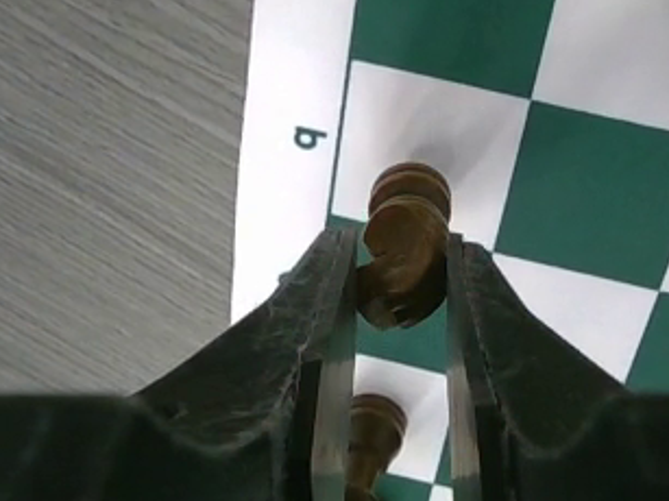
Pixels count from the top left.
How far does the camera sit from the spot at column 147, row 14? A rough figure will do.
174 millimeters
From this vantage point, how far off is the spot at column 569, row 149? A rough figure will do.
168 millimeters
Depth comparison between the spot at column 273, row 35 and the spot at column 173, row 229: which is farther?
the spot at column 173, row 229
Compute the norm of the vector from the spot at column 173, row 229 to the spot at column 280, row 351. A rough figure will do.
115 millimeters
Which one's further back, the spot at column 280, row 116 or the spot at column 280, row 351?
the spot at column 280, row 116
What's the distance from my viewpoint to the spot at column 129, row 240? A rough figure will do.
208 millimeters
